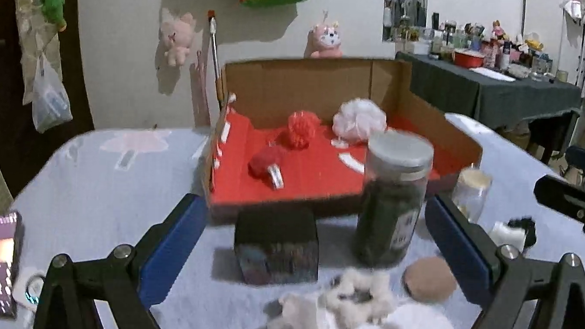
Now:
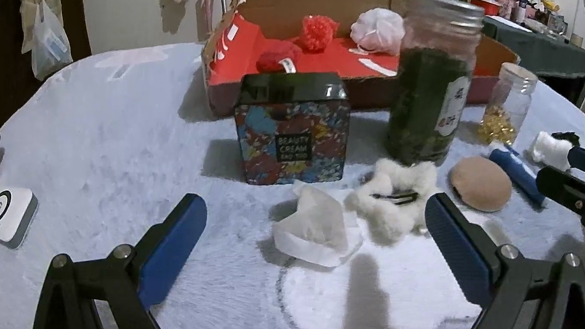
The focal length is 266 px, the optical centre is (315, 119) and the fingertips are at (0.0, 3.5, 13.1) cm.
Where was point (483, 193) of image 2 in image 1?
[429, 290]
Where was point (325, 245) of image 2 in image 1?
out of view
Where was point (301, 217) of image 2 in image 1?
[285, 319]
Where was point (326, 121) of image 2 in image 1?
[302, 252]
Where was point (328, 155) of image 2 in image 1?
[305, 269]
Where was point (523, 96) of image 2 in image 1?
[479, 199]
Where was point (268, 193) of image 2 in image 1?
[262, 293]
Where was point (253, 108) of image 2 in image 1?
[247, 245]
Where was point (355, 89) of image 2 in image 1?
[330, 204]
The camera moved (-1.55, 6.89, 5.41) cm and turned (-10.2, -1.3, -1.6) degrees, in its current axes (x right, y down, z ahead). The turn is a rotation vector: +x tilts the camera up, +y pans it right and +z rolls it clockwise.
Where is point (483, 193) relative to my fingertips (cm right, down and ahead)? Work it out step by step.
Same point in image 1: (429, 290)
Lens distortion: significant, but it mostly cancels in the depth
Corrected for the turn = (429, 290) rotated by (10.2, 1.3, 1.6) degrees = (422, 233)
Disparity in x = 422 − 483 = -61 px
Pixels from centre = 422 − 315 = 107 px
Depth = (focal length × move right − pixels from centre × move ahead) / disparity = (266 × (-1.55) − 107 × 5.41) / (-61) = (-412.3 − 578.87) / (-61) = -991.17 / (-61) = 16.2 cm
Right of the camera ≈ 12.4 cm
Down from the camera ≈ 5.4 cm
From the fingertips = (right, down, depth) − fingertips = (12.4, 5.4, 16.2) − (0.0, 3.5, 13.1) = (12.4, 1.9, 3.1) cm
If I closed now, would that point be between the fingertips? no
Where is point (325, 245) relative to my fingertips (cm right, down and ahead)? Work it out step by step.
Same point in image 1: out of view, so can't triangulate
Depth ≈ 12.7 cm
Right of the camera ≈ 0.6 cm
Down from the camera ≈ 6.5 cm
From the fingertips = (right, down, depth) − fingertips = (0.6, 6.5, 12.7) − (0.0, 3.5, 13.1) = (0.6, 3.0, -0.4) cm
If I closed now, would that point be between the fingertips? no
